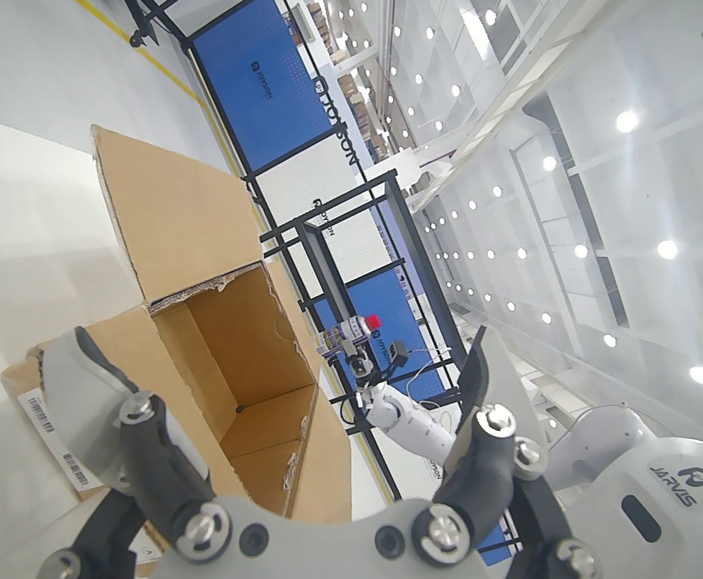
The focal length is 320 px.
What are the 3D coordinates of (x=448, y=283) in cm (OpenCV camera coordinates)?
(200.5, -10.9, 680.8)

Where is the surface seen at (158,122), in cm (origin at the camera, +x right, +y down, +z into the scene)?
(-131.8, -115.4, 211.8)

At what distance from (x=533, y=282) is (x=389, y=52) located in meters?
4.702

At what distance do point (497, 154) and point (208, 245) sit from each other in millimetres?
5987

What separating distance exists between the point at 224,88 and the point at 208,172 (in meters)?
3.654

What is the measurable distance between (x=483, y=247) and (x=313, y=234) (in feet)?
19.844

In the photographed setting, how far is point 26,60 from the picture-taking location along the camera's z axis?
46.28 inches

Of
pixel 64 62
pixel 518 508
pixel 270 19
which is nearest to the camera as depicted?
pixel 518 508

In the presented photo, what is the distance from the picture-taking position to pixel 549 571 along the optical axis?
0.059 meters

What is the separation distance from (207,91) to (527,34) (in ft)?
12.152

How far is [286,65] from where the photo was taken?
314.4 centimetres

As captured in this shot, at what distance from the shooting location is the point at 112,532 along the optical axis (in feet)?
0.215

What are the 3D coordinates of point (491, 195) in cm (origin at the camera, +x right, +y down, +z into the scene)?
(243.4, -163.7, 586.2)

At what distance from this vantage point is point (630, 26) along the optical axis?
10.943ft

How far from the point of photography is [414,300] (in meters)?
3.271

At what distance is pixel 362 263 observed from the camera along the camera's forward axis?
127.97 inches

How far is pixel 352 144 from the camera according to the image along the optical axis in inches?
126.02

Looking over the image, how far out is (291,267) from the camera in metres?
3.329

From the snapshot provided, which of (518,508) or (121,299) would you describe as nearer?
(518,508)

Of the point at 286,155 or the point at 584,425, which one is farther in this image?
the point at 286,155

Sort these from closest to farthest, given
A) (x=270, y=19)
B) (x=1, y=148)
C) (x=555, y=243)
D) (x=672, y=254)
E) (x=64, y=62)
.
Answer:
(x=1, y=148)
(x=64, y=62)
(x=270, y=19)
(x=672, y=254)
(x=555, y=243)

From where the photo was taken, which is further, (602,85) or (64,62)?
(602,85)

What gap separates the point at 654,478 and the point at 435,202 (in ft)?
22.349
